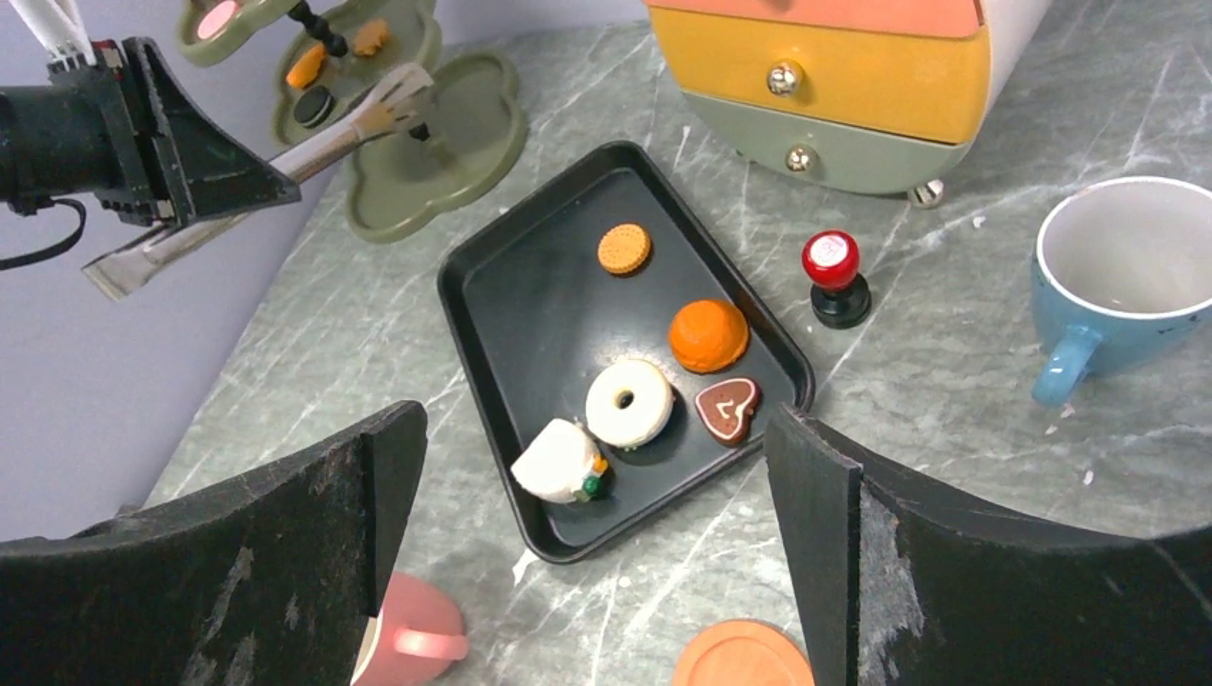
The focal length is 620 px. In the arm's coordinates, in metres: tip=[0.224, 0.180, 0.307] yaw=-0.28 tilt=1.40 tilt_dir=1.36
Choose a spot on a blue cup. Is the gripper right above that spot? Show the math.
Blue cup: at (1121, 263)
Spot straight below the gripper: (798, 585)
Error right in the picture ≈ 0.209 m
Error up in the picture ≈ 0.151 m
Picture right, in the arm's axes = (cos(yaw), sin(yaw)) = (cos(-0.28), sin(-0.28)) = (0.961, -0.276)
Picture up, in the arm's axes = (-sin(yaw), cos(yaw)) = (0.276, 0.961)
Move = error right × picture right + error up × picture up = 0.209 × (0.961, -0.276) + 0.151 × (0.276, 0.961) = (0.243, 0.087) m
New position = tip + move = (0.224, 0.180) + (0.243, 0.087) = (0.467, 0.267) m
Length of the move = √(0.243² + 0.087²) = 0.258 m
Lined up (within 0.02 m)? 0.258 ≥ 0.02, so no
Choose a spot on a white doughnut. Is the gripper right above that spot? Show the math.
White doughnut: at (625, 422)
Spot straight below the gripper: (798, 585)
Error right in the picture ≈ -0.105 m
Error up in the picture ≈ 0.115 m
Picture right, in the arm's axes = (cos(yaw), sin(yaw)) = (cos(-0.28), sin(-0.28)) = (0.961, -0.276)
Picture up, in the arm's axes = (-sin(yaw), cos(yaw)) = (0.276, 0.961)
Move = error right × picture right + error up × picture up = -0.105 × (0.961, -0.276) + 0.115 × (0.276, 0.961) = (-0.069, 0.139) m
New position = tip + move = (0.224, 0.180) + (-0.069, 0.139) = (0.155, 0.319) m
Length of the move = √((-0.069)² + 0.139²) = 0.155 m
Lined up (within 0.02 m)? 0.155 ≥ 0.02, so no
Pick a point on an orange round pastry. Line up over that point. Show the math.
Orange round pastry: at (709, 329)
Spot straight below the gripper: (798, 585)
Error right in the picture ≈ -0.037 m
Error up in the picture ≈ 0.180 m
Picture right, in the arm's axes = (cos(yaw), sin(yaw)) = (cos(-0.28), sin(-0.28)) = (0.961, -0.276)
Picture up, in the arm's axes = (-sin(yaw), cos(yaw)) = (0.276, 0.961)
Move = error right × picture right + error up × picture up = -0.037 × (0.961, -0.276) + 0.180 × (0.276, 0.961) = (0.014, 0.183) m
New position = tip + move = (0.224, 0.180) + (0.014, 0.183) = (0.238, 0.363) m
Length of the move = √(0.014² + 0.183²) = 0.184 m
Already lined up (within 0.02 m)? 0.184 ≥ 0.02, so no
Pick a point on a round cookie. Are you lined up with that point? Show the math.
Round cookie: at (625, 246)
Spot straight below the gripper: (798, 585)
Error right in the picture ≈ -0.108 m
Error up in the picture ≈ 0.286 m
Picture right, in the arm's axes = (cos(yaw), sin(yaw)) = (cos(-0.28), sin(-0.28)) = (0.961, -0.276)
Picture up, in the arm's axes = (-sin(yaw), cos(yaw)) = (0.276, 0.961)
Move = error right × picture right + error up × picture up = -0.108 × (0.961, -0.276) + 0.286 × (0.276, 0.961) = (-0.025, 0.305) m
New position = tip + move = (0.224, 0.180) + (-0.025, 0.305) = (0.199, 0.485) m
Length of the move = √((-0.025)² + 0.305²) = 0.306 m
Lined up (within 0.02 m)? 0.306 ≥ 0.02, so no
